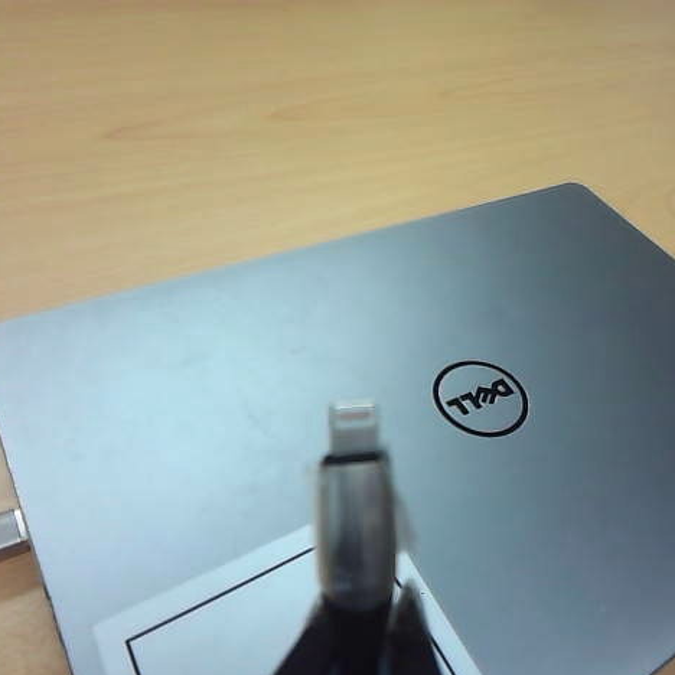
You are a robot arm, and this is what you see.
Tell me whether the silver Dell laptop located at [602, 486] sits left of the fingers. No.
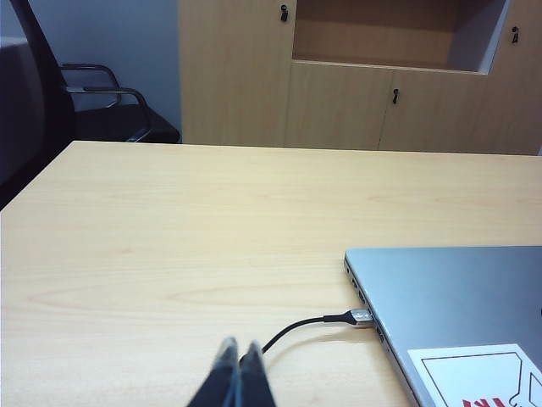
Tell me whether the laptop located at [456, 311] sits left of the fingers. No.
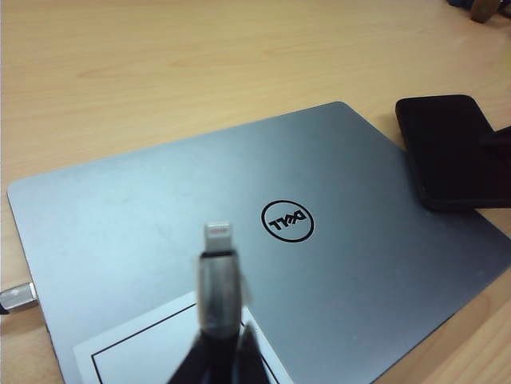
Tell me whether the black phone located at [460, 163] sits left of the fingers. No.
